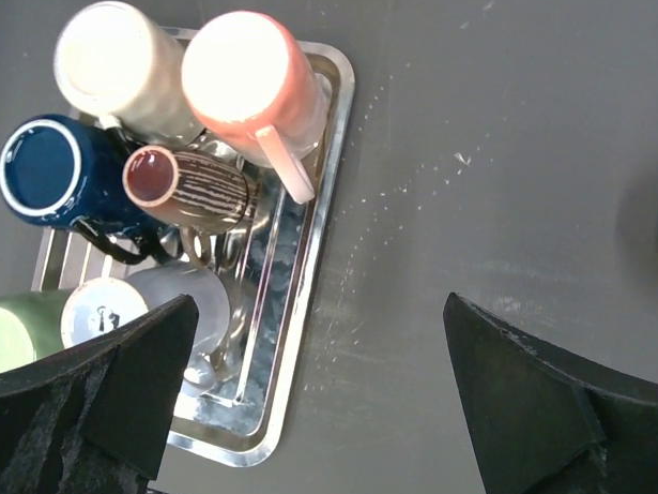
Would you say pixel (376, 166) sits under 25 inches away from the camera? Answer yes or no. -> yes
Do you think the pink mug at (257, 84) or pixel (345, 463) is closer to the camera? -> The pink mug at (257, 84) is in front.
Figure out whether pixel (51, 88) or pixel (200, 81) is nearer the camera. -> Closer: pixel (200, 81)
